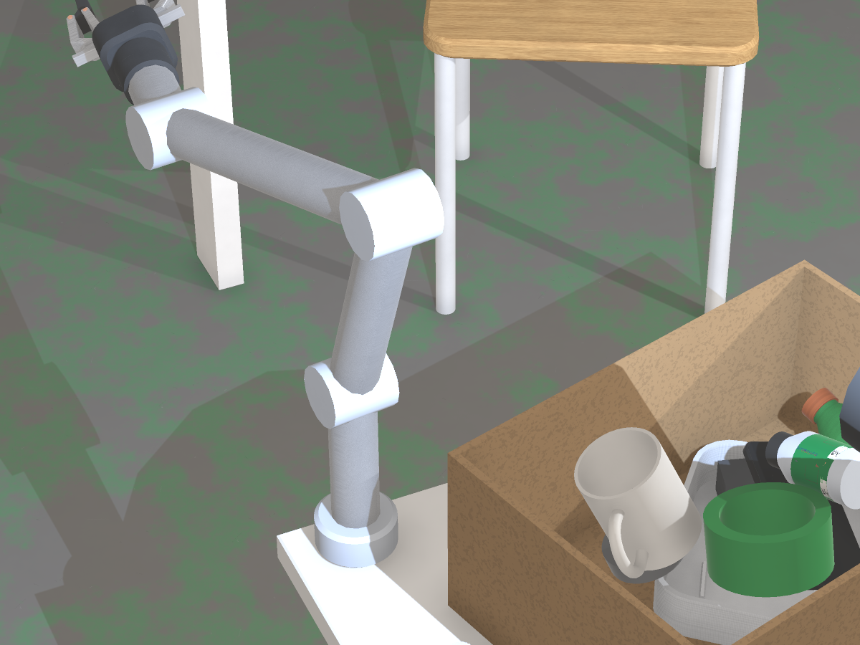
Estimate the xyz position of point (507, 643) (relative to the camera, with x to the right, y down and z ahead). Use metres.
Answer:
(0.063, 0.261, 2.053)

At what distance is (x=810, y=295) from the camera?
7.217 ft

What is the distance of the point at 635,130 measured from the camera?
393.6 cm

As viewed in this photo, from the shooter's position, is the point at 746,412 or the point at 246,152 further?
the point at 746,412

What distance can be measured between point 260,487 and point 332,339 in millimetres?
318

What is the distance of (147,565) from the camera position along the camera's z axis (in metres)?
3.186

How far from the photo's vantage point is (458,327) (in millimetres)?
3557

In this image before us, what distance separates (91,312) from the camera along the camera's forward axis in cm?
358.8

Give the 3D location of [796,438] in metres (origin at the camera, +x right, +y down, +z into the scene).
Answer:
(0.296, 0.094, 2.039)

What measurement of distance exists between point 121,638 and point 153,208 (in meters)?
0.891

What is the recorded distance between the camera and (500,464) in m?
2.045

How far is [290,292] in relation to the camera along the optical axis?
362.0 cm

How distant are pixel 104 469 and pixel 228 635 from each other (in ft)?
1.164

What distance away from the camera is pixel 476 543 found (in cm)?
202.5

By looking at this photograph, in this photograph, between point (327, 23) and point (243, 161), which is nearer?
point (243, 161)

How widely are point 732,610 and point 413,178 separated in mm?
461

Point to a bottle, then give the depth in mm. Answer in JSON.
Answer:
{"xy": [818, 465], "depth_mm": 2010}

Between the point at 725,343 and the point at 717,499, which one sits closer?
the point at 717,499
